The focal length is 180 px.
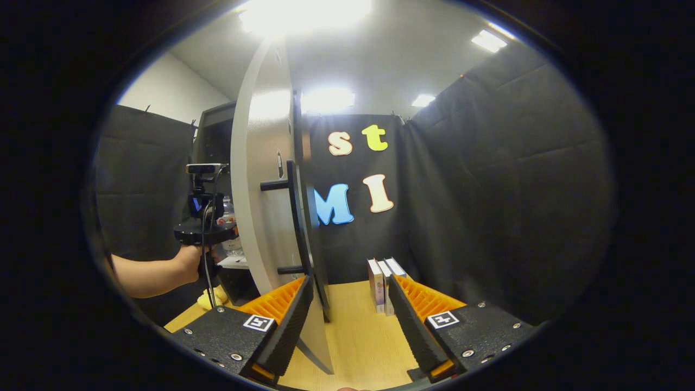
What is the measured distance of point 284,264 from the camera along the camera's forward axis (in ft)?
0.612

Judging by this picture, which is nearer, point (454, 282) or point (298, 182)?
point (298, 182)

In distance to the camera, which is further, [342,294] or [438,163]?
[438,163]

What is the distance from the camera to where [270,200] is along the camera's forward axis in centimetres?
18.5

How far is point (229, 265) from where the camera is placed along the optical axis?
1.379ft

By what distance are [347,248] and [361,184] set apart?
493mm

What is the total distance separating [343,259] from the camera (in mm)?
994

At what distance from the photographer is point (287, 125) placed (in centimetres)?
35.1

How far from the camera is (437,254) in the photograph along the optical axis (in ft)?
2.918

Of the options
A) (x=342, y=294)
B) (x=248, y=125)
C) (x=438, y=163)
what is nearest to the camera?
(x=248, y=125)

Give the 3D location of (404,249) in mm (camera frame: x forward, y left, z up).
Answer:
(1074, -375, -380)

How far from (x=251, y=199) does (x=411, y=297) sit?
151 millimetres

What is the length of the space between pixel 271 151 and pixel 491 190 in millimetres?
903

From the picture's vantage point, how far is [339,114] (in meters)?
1.446

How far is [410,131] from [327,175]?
0.777 metres

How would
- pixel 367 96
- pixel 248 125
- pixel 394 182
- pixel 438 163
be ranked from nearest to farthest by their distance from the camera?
pixel 248 125 → pixel 438 163 → pixel 394 182 → pixel 367 96

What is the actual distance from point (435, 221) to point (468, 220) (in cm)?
22.4

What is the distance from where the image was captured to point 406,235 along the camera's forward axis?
109.9 cm

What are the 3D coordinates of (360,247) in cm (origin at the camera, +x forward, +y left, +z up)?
(103.9, -7.8, -33.8)

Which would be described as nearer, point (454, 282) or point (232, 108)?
point (232, 108)

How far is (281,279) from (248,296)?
531 mm

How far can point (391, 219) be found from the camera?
1118 millimetres

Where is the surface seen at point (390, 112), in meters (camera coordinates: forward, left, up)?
(1.460, -0.409, 0.967)
